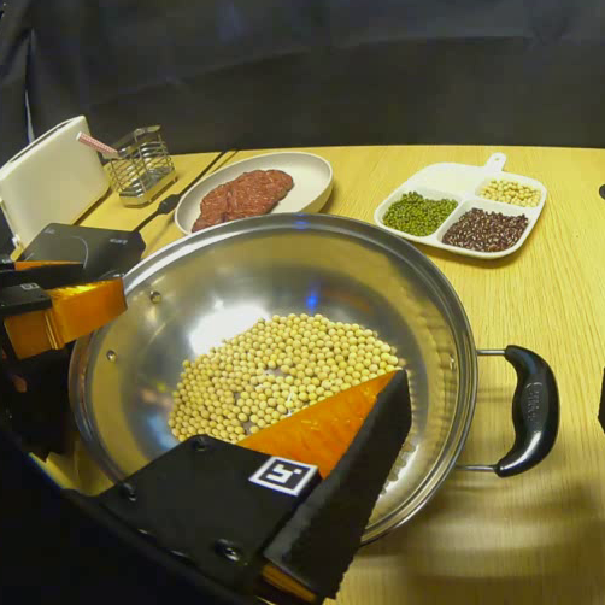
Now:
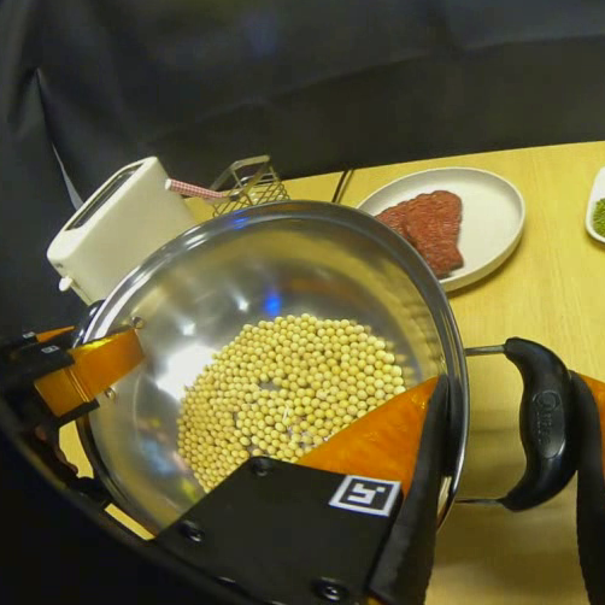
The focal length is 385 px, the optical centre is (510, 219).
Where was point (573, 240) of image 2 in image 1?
hidden
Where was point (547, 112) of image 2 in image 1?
[408, 112]
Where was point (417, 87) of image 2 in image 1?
[295, 79]
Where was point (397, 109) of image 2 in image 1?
[277, 98]
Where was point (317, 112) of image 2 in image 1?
[217, 95]
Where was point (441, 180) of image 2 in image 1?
[285, 161]
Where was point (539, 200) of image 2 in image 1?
[359, 189]
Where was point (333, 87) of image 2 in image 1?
[231, 73]
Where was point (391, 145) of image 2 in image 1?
[270, 132]
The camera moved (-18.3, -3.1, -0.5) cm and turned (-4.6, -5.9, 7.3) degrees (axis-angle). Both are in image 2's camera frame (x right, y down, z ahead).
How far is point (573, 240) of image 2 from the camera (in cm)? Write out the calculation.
Same point in image 1: hidden, so can't triangulate
Estimated depth ≈ 40.9 cm
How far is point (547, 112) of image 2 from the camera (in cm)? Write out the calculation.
Same point in image 1: (408, 112)
Lens distortion: too large to triangulate
Estimated depth ≈ 57.0 cm
